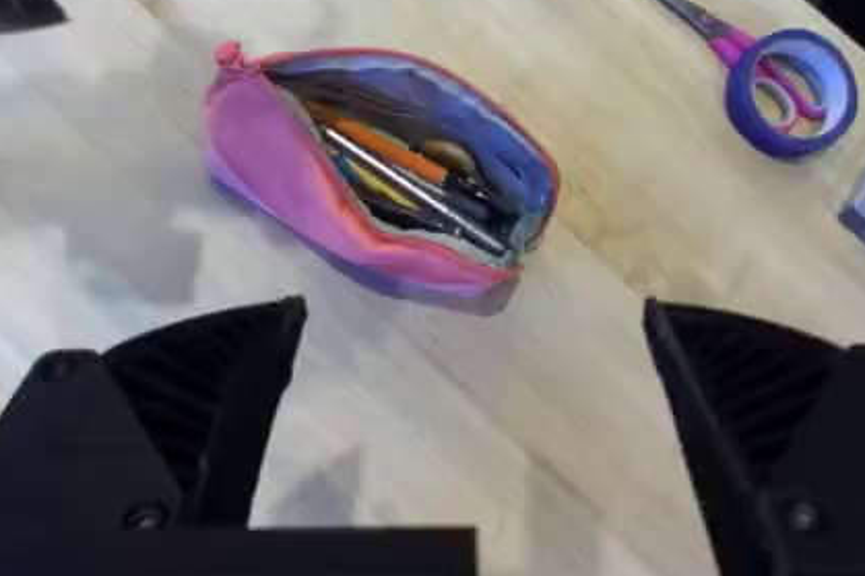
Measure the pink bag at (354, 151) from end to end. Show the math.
Physical span ≈ 22.2 cm
Edge pixels: (207, 102), (549, 216)
Apparent span = √((549 - 207)² + (216 - 102)²) = 360 px
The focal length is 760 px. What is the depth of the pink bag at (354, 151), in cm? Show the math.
Depth = focal length · physical span / apparent span = 760 · 22.2 / 360 = 46.9 cm
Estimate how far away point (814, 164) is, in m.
0.592
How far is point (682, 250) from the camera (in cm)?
54.5
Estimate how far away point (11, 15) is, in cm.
22.2
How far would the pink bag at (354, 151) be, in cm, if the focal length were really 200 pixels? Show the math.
Depth = focal length · physical span / apparent span = 200 · 22.2 / 360 = 12.3 cm
